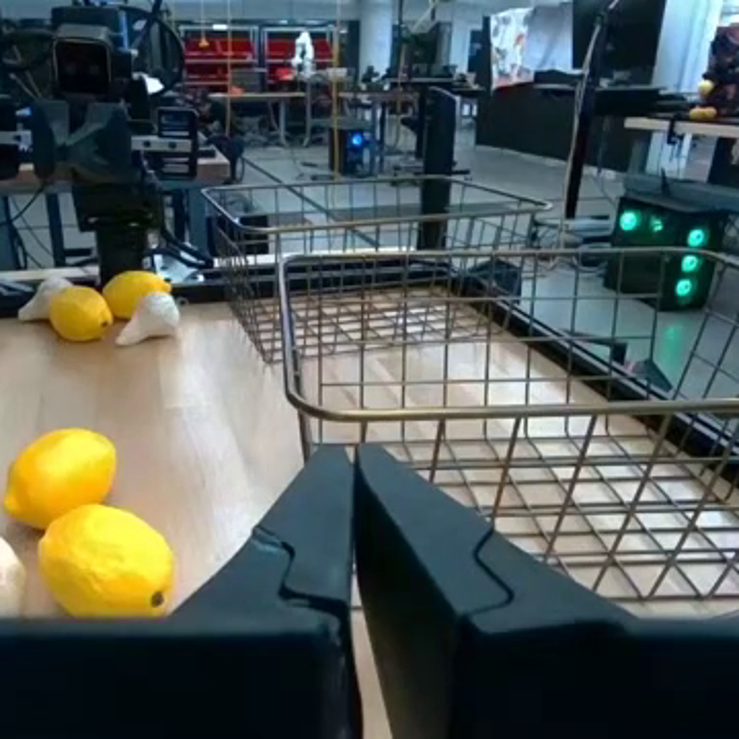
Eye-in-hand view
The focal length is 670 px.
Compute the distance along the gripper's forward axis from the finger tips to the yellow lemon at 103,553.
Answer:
Looks like 14.9 centimeters.
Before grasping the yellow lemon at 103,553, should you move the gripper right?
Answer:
No
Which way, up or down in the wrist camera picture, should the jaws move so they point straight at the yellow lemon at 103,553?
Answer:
Looks like down.
